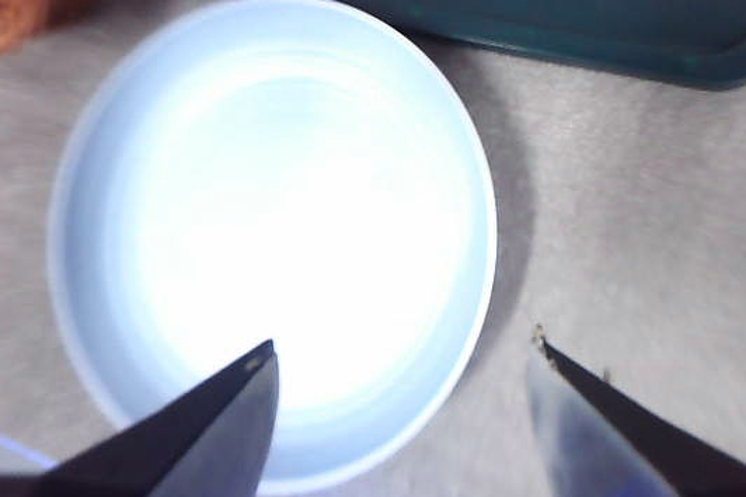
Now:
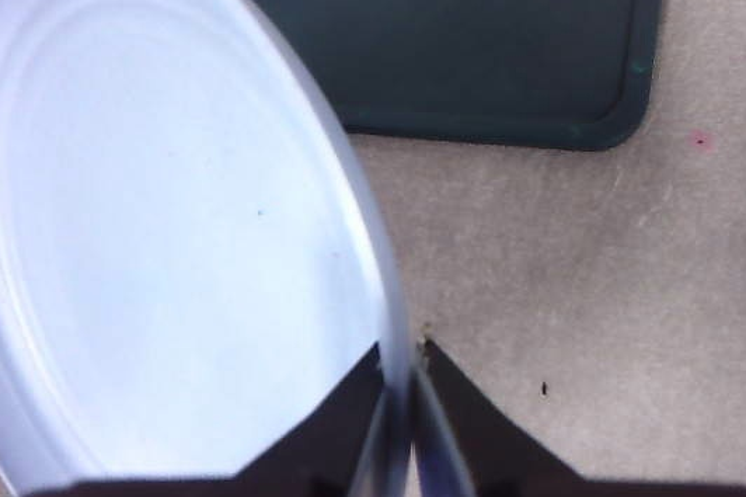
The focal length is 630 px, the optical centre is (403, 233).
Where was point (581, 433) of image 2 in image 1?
hidden
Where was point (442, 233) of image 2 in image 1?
[503, 175]
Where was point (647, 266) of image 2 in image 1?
out of view
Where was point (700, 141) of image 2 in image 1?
out of view
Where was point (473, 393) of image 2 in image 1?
on the gripper
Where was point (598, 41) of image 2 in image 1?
out of view
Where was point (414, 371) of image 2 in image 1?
on the gripper
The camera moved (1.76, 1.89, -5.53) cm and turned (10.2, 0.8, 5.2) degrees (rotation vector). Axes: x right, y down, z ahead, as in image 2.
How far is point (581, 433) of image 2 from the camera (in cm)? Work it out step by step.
Same point in image 1: hidden, so can't triangulate
Depth by eye: about 28.1 cm
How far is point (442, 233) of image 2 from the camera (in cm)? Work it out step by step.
Same point in image 1: (503, 175)
Lens distortion: small
With the camera's turn undone = (503, 175) rotated by (-10.2, -0.8, -5.2) degrees = (493, 279)
Disparity in x = 493 - 442 = 51 px
Pixels from centre = 493 - 403 = 90 px
Depth = (focal length * move right - pixels from centre * move ahead) / disparity = (630 * 1.76 - 90 * (-5.53)) / 51 = (1108.8 - (-497.7)) / 51 = 1606.5 / 51 = 31.5 cm
